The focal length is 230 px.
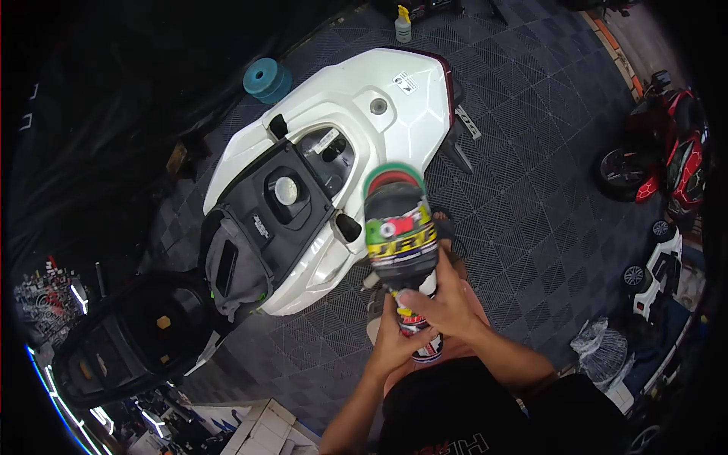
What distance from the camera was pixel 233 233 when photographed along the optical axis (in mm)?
596

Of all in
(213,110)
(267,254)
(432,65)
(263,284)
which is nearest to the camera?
(432,65)

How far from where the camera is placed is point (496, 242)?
111.0cm

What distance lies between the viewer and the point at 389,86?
0.890 ft

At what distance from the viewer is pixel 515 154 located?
3.320 ft

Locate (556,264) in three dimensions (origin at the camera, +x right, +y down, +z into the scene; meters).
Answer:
(1.151, 0.240, 1.037)

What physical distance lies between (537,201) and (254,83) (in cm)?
166.8

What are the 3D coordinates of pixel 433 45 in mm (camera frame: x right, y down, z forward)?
(379, -987, 968)

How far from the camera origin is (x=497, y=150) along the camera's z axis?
1031 mm

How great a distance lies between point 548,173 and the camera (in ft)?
3.242

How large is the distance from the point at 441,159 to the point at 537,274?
0.887m

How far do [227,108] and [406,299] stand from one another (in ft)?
4.860

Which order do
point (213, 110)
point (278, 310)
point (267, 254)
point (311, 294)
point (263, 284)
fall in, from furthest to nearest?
point (213, 110) > point (263, 284) > point (278, 310) > point (267, 254) > point (311, 294)

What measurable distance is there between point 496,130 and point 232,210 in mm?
1223

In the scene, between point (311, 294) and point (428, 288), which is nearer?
point (428, 288)

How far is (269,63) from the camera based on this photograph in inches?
37.38

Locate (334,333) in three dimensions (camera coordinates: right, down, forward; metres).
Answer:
(-0.187, 0.673, 1.310)

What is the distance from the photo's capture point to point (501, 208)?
1.081 metres

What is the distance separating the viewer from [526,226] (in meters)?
1.062

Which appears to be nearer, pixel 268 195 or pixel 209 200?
pixel 268 195

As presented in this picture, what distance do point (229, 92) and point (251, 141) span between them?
1.074 m

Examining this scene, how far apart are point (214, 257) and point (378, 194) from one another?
66.3 cm

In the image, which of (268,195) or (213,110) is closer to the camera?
(268,195)
